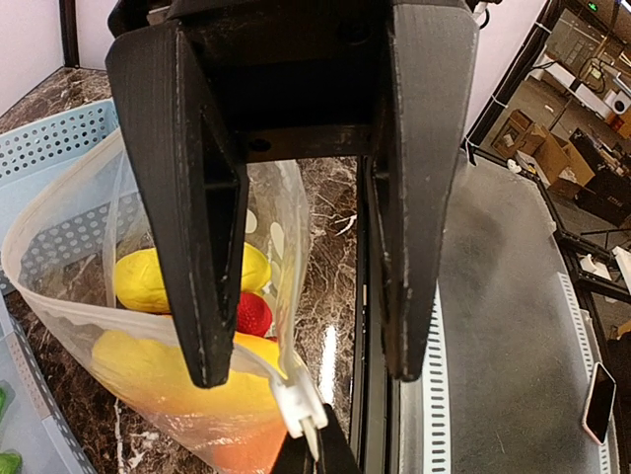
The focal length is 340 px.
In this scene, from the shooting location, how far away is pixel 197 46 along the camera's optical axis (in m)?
0.070

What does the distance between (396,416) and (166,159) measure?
36.3cm

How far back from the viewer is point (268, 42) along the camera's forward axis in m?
0.071

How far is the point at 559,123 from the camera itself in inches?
122.85

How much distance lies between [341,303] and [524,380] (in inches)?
11.83

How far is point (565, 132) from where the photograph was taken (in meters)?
3.011

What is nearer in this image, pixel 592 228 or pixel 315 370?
pixel 315 370

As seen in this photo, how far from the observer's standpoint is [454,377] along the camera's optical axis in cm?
37.2

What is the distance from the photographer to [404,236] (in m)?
0.060

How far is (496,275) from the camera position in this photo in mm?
504

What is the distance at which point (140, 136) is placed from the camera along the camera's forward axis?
6.1cm

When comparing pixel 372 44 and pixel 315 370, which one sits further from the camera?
pixel 315 370

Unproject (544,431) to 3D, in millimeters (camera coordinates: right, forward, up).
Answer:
(339, 344, -273)

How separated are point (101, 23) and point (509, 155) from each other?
2980 mm

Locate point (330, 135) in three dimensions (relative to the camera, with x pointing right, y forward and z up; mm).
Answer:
(8, 107, 33)

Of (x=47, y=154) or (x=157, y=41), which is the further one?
(x=47, y=154)

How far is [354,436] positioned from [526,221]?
1.957ft

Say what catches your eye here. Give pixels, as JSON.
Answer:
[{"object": "slotted cable rail", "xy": [439, 396]}]
